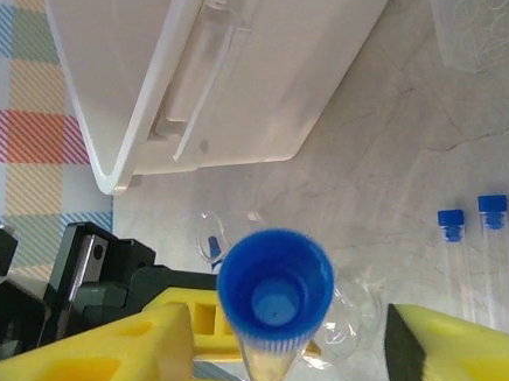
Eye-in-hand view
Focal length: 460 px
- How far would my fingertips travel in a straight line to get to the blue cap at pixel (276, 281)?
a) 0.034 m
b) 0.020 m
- a
